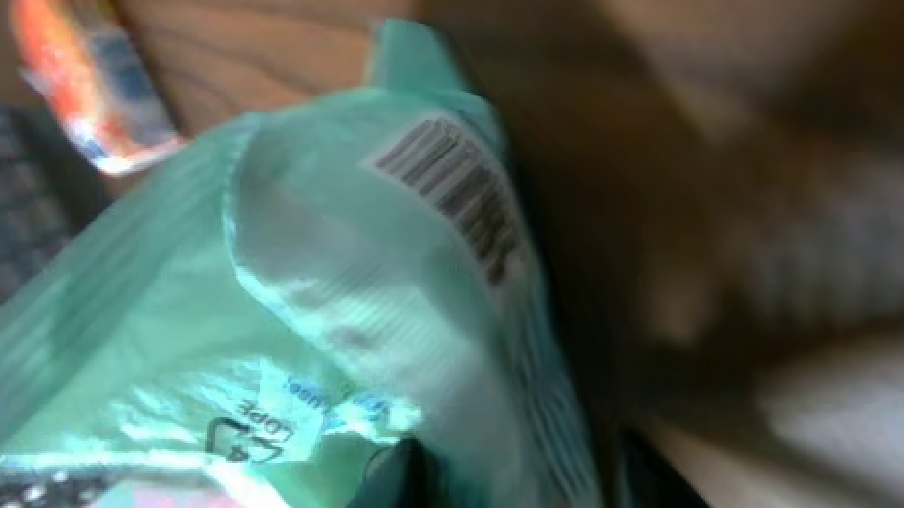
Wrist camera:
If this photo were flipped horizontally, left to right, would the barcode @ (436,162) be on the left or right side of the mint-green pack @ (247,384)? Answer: left
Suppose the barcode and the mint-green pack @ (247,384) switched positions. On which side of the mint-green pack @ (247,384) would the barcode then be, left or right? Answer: left
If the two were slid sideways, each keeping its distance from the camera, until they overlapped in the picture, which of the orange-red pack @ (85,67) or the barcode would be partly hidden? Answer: the orange-red pack
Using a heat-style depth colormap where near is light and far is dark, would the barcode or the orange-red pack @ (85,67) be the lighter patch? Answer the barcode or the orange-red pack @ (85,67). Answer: the barcode
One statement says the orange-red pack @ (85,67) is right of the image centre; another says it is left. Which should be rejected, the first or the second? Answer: the first
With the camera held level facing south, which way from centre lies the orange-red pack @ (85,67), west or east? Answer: east
